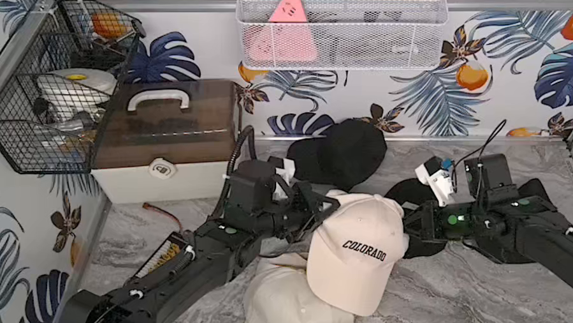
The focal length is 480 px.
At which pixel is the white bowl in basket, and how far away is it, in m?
(83, 96), 0.818 m
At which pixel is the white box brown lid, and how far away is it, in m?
(156, 134), 1.126 m
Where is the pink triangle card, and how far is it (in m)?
(286, 37), 0.905 m
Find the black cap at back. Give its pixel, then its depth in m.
(341, 156), 1.126 m
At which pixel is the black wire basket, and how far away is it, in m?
(47, 108), 0.854 m
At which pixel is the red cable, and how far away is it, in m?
(146, 205), 1.105 m
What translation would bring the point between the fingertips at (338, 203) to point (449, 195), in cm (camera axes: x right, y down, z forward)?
19.1, -1.6, -3.3
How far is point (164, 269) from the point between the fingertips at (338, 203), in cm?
37.1
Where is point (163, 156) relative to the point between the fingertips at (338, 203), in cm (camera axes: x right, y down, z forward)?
-35.6, -9.4, 12.6
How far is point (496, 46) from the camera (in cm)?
105.4
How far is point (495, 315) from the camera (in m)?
0.944
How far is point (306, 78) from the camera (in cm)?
113.2
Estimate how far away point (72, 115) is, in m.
0.859
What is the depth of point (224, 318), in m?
0.936
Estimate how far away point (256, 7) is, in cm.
94.4
